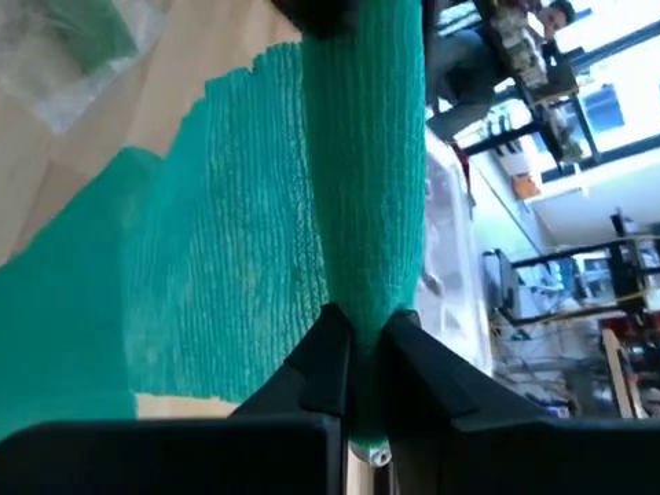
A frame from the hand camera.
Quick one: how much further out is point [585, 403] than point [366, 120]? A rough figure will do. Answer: 312 centimetres
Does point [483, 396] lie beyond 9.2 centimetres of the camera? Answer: nope
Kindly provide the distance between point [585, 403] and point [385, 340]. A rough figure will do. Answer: 378 centimetres
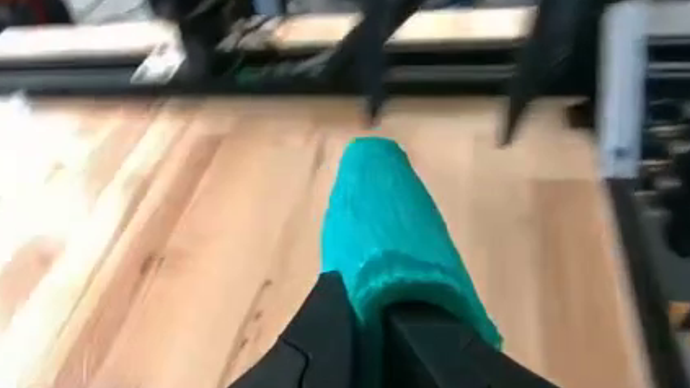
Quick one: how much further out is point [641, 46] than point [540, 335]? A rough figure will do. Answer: 9 centimetres
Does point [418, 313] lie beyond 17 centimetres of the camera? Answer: nope
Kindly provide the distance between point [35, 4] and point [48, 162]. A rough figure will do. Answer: 226 centimetres
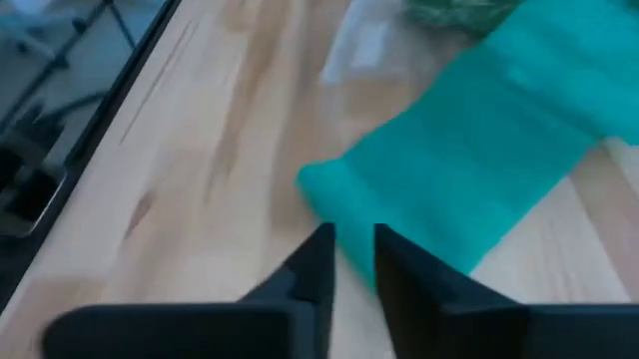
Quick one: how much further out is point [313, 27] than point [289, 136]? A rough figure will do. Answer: 8 centimetres
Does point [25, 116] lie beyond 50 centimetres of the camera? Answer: nope
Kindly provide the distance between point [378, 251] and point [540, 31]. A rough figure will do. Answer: 21 centimetres
